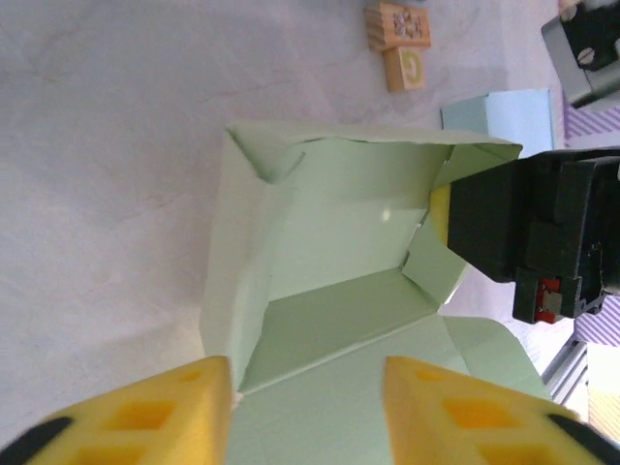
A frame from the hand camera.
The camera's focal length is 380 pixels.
Question: between the point at (189, 373) and the box near (329, 242) which is further from camera
Tell me briefly.
Answer: The box near (329, 242).

Question: Along the viewing direction, how far away is the point at (439, 158)? Tell me briefly.
Answer: It's roughly 8.5 inches from the lens.

Question: From this vantage point, how far off is the point at (474, 261)? Tell me briefly.
Answer: About 7.7 inches.

Question: How far apart are the point at (322, 293) and the box near (329, 242) in real space, point to point? Tell me briefly.
Answer: Around 1.3 inches, point to point.

Question: between the point at (556, 305) and the point at (322, 293) which is further from camera
Tell me briefly.
Answer: The point at (322, 293), by depth.

